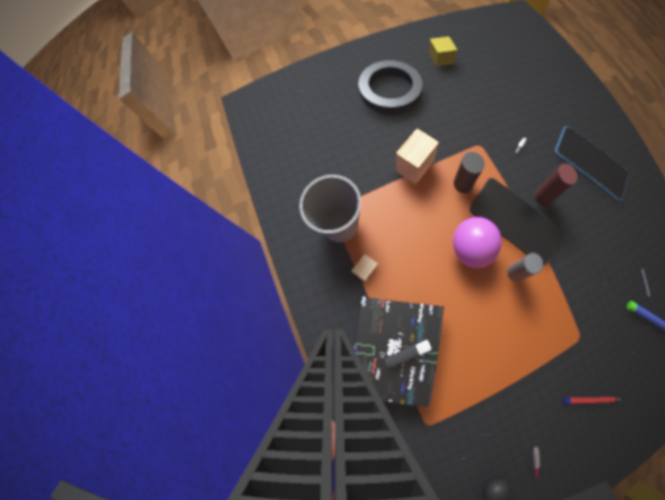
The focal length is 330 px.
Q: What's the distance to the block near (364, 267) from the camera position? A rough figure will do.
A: Roughly 45 centimetres.
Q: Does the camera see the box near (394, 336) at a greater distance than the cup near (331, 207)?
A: No.
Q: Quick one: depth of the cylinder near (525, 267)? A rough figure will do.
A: Roughly 36 centimetres.
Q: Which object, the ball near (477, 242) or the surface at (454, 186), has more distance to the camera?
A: The surface at (454, 186).
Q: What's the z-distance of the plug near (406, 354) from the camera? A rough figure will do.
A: Roughly 37 centimetres.
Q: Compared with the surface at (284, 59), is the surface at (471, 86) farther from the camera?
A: No.
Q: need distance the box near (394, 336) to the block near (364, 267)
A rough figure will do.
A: Roughly 10 centimetres.
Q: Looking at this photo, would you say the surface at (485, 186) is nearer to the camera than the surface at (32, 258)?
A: No.
